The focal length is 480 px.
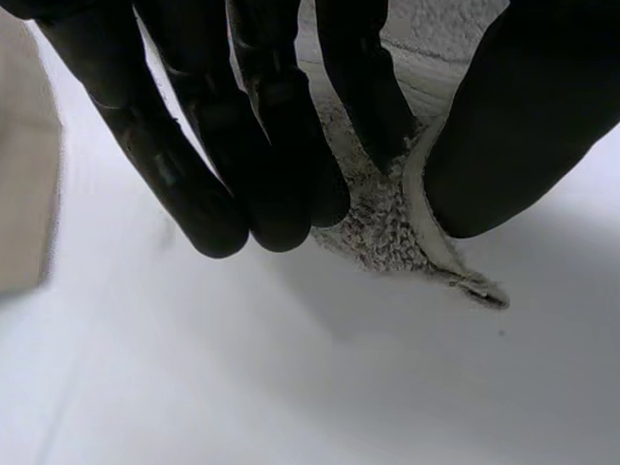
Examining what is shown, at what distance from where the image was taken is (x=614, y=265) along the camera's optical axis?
16.3 cm

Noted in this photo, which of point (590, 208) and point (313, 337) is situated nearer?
point (590, 208)

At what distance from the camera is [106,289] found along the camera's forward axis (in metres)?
0.267

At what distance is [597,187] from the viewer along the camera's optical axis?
166 millimetres

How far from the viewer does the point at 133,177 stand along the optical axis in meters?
0.275

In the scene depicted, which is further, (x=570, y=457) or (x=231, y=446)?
(x=231, y=446)

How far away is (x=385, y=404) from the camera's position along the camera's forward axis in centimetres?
19.6

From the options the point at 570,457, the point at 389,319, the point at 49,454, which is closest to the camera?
the point at 570,457

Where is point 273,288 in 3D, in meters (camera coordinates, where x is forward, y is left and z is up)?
(0.223, 0.016, -0.026)

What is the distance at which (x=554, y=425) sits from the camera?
16.7cm

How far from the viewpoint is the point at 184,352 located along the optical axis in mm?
237

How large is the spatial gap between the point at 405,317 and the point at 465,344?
2.6 cm

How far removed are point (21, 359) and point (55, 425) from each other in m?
0.048

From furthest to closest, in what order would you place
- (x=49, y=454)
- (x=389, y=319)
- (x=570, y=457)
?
(x=49, y=454), (x=389, y=319), (x=570, y=457)

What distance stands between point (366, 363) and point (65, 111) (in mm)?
242

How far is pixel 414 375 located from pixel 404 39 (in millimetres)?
136

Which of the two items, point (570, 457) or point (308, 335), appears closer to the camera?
point (570, 457)

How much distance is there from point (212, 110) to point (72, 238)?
0.653 feet

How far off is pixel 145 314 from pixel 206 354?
0.143ft

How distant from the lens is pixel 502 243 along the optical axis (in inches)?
7.25

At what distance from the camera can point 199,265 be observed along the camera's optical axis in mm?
242

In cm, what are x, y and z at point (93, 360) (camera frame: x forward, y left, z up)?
(26.3, 11.8, -7.0)

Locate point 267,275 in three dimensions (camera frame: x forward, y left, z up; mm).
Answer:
(225, 19, -20)
